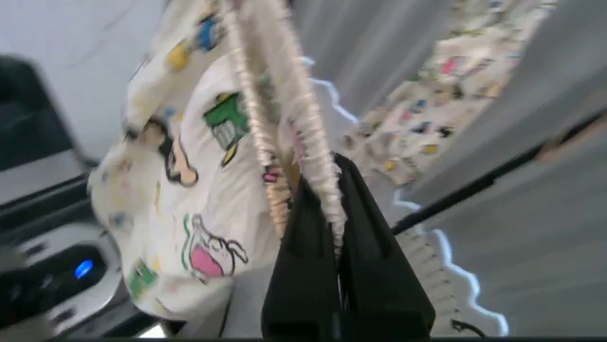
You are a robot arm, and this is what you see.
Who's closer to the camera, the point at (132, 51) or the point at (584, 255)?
That would be the point at (584, 255).

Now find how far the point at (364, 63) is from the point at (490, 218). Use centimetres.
roughly 86 cm

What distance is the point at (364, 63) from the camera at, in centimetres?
Estimated at 145 cm.

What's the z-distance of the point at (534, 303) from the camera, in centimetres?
Roughly 121 cm from the viewpoint.

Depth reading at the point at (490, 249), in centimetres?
Close to 127 cm.

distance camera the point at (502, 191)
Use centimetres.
115 cm.

